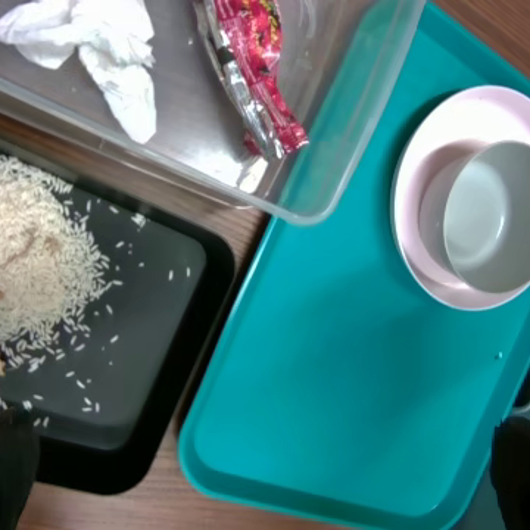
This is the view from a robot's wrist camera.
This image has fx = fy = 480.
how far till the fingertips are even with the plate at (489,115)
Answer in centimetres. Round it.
about 34 cm

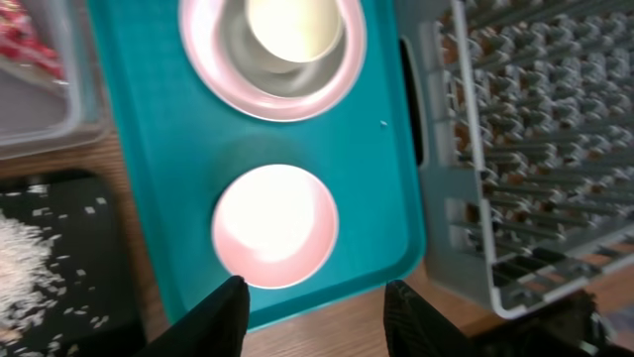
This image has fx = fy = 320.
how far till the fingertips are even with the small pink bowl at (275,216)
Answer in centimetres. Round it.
about 23 cm

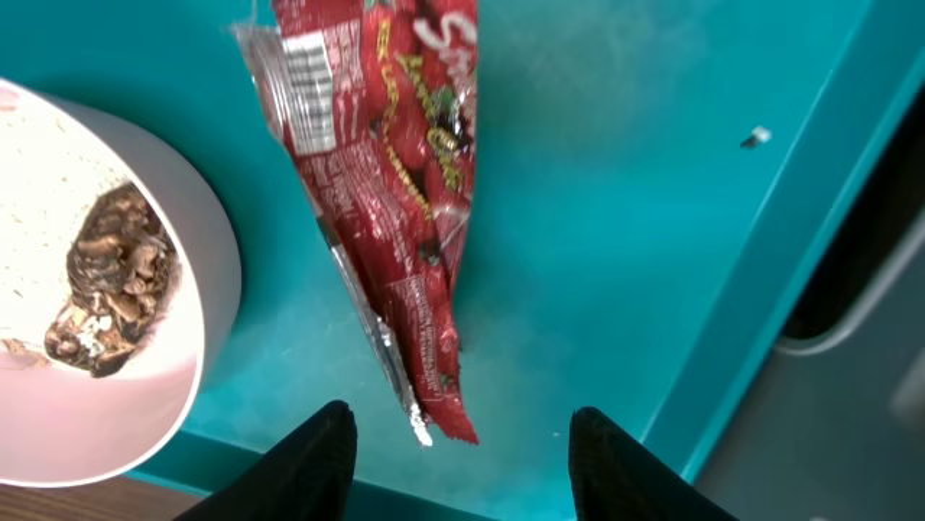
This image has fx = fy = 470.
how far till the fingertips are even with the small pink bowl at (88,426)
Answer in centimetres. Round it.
about 4 cm

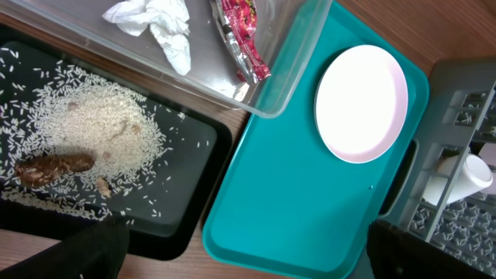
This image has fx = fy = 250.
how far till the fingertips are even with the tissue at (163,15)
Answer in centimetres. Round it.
about 21 cm

